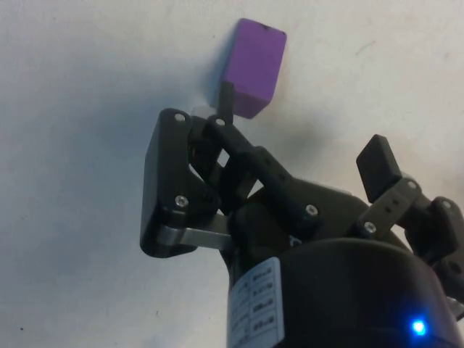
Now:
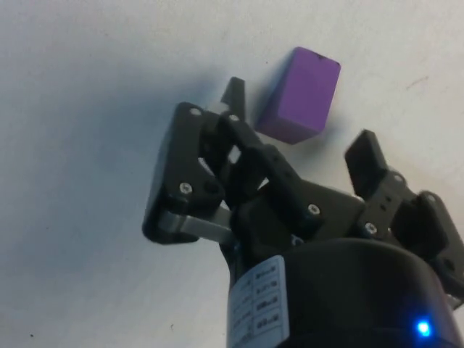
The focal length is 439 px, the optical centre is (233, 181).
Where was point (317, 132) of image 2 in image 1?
[269, 101]
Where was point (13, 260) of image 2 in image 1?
out of view
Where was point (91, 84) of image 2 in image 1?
[46, 69]
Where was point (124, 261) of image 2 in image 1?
[102, 247]
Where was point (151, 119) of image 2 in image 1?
[109, 101]
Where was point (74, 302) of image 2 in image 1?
[59, 291]
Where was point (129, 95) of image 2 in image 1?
[84, 78]
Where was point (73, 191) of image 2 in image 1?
[43, 179]
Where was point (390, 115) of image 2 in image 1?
[343, 82]
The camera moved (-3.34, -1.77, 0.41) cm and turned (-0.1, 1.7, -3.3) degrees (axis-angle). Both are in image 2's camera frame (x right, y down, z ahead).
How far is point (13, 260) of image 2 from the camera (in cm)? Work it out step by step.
Same point in image 1: out of view, so can't triangulate
Depth by eye ~ 35.5 cm
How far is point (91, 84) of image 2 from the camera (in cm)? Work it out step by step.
Same point in image 1: (46, 69)
Lens distortion: small
With the camera's turn undone = (46, 69) rotated by (0.1, -1.7, 3.3) degrees = (37, 56)
Disparity in x = 37 - 91 = -54 px
Pixels from centre = 37 - 233 = -196 px
Depth = (focal length * move right - pixels from centre * move ahead) / disparity = (439 * (-3.34) - (-196) * 0.41) / (-54) = (-1466.26 - (-80.36)) / (-54) = -1385.9 / (-54) = 25.7 cm
